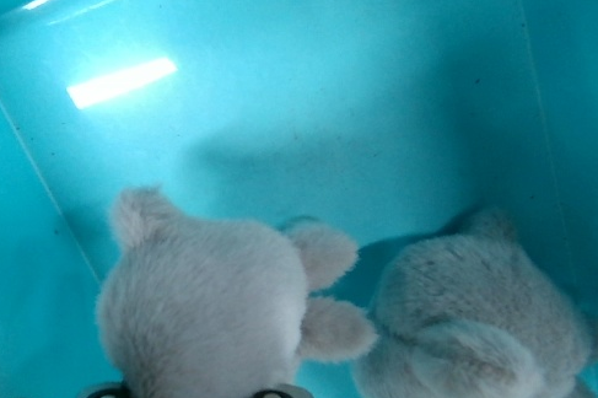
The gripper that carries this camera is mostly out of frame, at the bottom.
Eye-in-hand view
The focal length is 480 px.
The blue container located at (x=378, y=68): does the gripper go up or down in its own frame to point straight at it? up
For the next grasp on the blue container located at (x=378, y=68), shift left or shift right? right
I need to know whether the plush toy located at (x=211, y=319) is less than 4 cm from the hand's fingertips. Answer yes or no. no
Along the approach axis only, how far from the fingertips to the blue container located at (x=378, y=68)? 4.9 cm
